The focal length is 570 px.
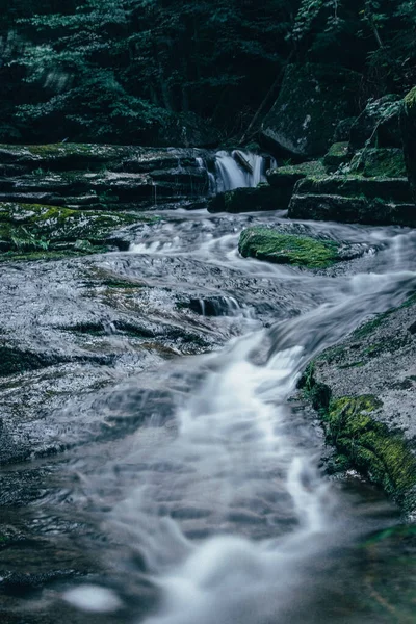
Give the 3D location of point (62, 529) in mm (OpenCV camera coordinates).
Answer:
(-696, 1045, 2752)

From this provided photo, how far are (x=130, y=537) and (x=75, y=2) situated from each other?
2066cm

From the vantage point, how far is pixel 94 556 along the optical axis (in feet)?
8.26

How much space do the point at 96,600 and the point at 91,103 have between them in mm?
17352

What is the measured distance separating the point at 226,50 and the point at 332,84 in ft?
16.6

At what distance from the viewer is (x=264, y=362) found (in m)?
5.31

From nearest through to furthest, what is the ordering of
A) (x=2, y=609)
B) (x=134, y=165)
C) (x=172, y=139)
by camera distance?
1. (x=2, y=609)
2. (x=134, y=165)
3. (x=172, y=139)

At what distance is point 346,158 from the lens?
11023 mm

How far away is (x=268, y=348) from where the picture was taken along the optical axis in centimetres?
558

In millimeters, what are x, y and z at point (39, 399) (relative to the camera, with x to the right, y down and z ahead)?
(-1259, 655, 4277)

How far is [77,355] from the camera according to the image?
4953mm

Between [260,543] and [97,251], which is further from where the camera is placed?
[97,251]

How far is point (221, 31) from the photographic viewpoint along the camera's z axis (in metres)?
18.0

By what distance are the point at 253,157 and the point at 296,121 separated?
4.56 ft

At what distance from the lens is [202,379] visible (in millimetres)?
4891

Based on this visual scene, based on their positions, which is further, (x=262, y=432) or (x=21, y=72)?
(x=21, y=72)

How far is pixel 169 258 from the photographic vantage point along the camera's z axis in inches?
317

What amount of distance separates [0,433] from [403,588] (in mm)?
2728

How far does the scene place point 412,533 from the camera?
2.43 metres

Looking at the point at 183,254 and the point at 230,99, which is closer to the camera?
the point at 183,254

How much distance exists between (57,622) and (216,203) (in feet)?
34.3

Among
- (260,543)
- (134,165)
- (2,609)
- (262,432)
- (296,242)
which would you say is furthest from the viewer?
(134,165)

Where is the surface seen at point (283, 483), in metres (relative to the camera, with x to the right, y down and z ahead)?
(0.43, 0.97, 3.25)
